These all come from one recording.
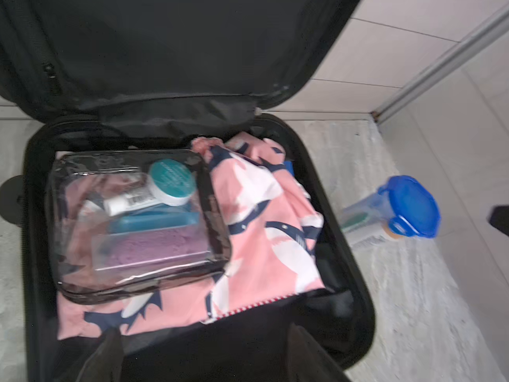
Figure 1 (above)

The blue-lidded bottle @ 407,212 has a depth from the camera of 0.403 m.
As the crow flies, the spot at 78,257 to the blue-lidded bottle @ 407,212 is 0.411 m.
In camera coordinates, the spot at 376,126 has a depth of 0.723 m.
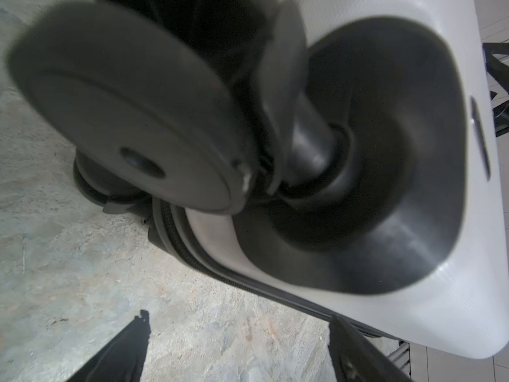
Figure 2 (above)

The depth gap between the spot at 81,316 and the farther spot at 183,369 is 0.049 m.
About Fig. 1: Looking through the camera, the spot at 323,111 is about 0.679 m away.
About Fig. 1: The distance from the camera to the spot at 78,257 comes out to 0.223 m.
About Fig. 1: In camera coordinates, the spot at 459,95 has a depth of 0.656 m.
